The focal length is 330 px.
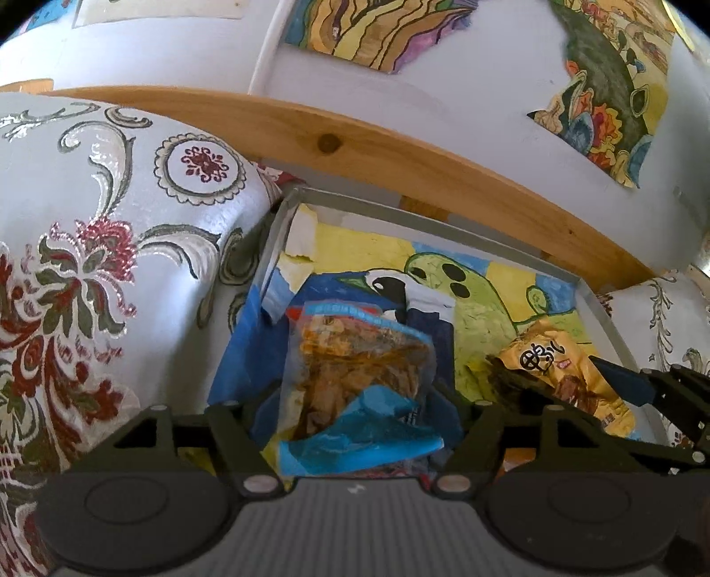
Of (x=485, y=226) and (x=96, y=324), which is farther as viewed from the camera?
(x=485, y=226)

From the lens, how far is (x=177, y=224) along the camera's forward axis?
0.157 meters

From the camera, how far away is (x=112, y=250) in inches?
4.98

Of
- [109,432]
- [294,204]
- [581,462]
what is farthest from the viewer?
[294,204]

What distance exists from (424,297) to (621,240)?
1.384ft

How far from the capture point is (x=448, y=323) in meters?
0.244

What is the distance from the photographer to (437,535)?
45mm

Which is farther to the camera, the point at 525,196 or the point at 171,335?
the point at 525,196

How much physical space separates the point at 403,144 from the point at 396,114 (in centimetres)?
7.5

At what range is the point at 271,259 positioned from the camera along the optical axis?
0.713ft

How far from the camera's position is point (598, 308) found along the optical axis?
312 mm

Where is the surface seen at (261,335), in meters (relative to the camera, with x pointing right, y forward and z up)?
(-0.051, 0.168, -0.015)

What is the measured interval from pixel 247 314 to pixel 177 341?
0.039 m

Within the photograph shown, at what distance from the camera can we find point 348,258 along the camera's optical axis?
27.4 cm

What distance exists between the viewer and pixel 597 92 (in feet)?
0.924

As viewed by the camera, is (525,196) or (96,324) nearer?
(96,324)

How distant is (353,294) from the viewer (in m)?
0.246

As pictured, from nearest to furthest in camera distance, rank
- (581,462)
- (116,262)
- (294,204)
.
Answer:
1. (581,462)
2. (116,262)
3. (294,204)

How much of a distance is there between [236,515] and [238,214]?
0.626 feet

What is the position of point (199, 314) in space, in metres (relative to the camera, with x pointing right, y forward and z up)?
(-0.085, 0.162, -0.004)

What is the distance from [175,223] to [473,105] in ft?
1.092

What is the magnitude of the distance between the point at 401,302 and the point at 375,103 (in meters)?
0.222

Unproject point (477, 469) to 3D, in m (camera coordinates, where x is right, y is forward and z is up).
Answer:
(0.026, 0.062, -0.035)
